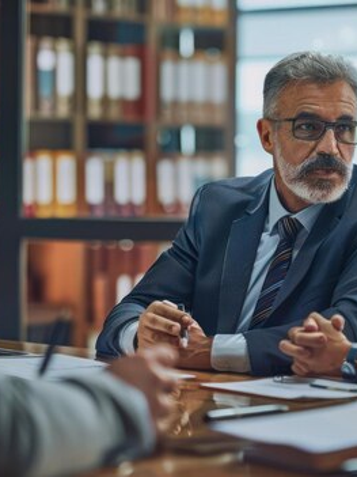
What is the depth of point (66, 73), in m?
5.348
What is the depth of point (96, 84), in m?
5.434
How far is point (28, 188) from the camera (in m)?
5.258
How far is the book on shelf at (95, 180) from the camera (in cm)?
535.5
